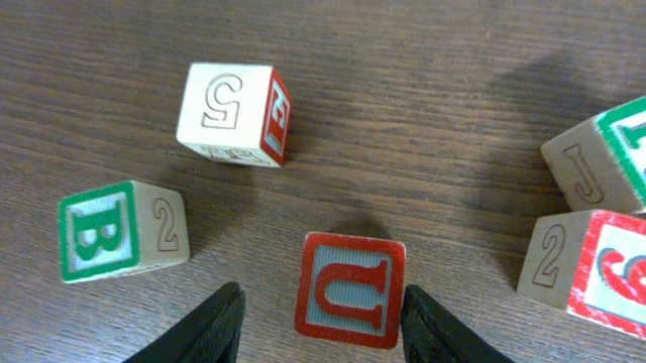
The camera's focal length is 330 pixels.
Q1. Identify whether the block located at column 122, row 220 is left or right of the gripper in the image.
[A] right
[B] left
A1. [B]

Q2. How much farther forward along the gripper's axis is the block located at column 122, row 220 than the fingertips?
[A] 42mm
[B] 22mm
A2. [B]

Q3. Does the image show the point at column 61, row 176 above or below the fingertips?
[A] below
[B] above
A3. [B]

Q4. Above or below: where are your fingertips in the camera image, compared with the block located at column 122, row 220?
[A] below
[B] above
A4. [A]

